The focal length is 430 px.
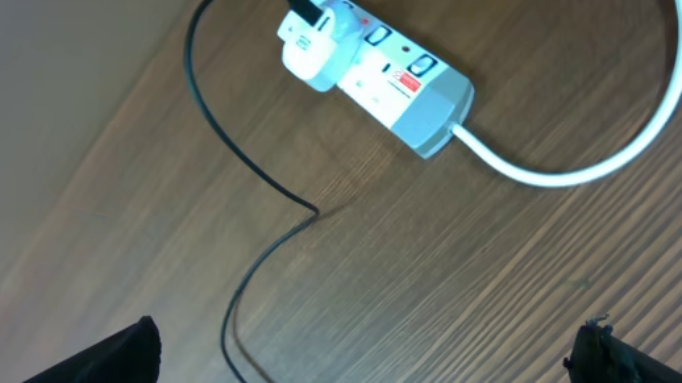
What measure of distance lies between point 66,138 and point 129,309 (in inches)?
10.32

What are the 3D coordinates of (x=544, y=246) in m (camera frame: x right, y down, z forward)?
(0.131, 0.036, 0.267)

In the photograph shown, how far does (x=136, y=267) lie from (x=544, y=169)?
1.409 feet

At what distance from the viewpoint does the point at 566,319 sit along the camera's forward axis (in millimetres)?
251

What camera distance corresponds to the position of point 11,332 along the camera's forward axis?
1.955 feet

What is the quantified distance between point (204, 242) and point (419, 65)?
270mm

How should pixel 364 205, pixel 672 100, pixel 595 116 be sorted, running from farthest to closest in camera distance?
pixel 364 205
pixel 595 116
pixel 672 100

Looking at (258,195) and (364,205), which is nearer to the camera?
(364,205)

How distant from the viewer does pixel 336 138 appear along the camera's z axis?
379 mm

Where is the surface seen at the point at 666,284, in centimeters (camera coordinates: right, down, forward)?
(18.3, 5.3, 22.8)

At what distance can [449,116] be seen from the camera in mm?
300

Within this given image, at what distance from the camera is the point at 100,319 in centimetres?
49.9

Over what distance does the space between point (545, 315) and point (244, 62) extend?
383mm

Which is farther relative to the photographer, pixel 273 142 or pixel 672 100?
pixel 273 142

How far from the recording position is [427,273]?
30.5 cm

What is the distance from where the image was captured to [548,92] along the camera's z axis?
11.35 inches

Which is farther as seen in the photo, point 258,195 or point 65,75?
point 65,75

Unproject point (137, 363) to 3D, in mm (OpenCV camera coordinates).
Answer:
(-41, 35, 88)

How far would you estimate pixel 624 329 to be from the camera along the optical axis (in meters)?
0.234

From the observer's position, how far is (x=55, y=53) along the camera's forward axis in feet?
1.686

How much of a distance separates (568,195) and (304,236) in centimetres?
20.9

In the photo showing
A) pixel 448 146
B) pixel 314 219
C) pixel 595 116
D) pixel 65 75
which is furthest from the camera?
pixel 65 75
